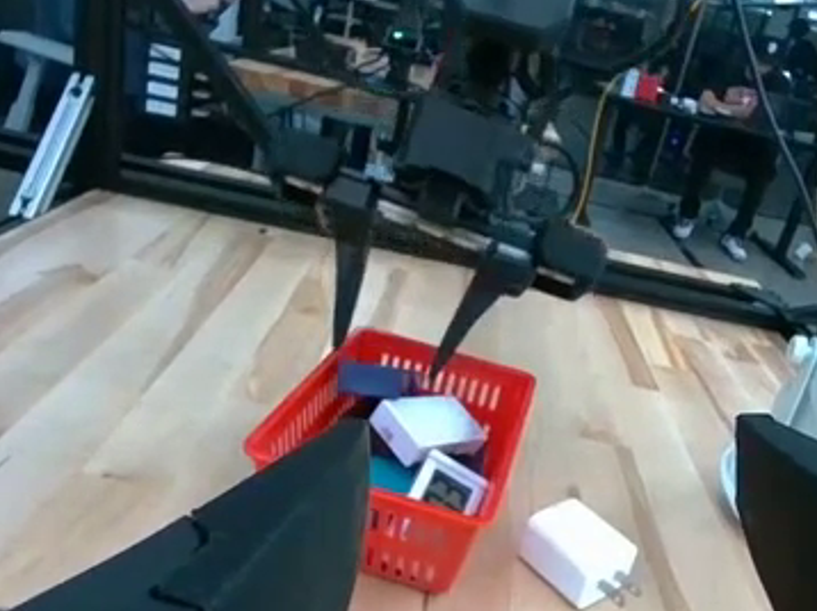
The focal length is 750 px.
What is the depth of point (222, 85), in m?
0.69
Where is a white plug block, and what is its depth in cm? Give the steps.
Location: (580, 555)
Edge pixels: (534, 514), (623, 592)
Apparent size = √((623 - 534)² + (592 - 514)²) = 118 px
Actual size ≈ 6.0 cm
Depth = focal length × actual size / apparent size = 750 × 6.0 / 118 = 38.1 cm
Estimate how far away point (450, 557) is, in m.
0.32
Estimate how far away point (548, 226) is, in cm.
38.7
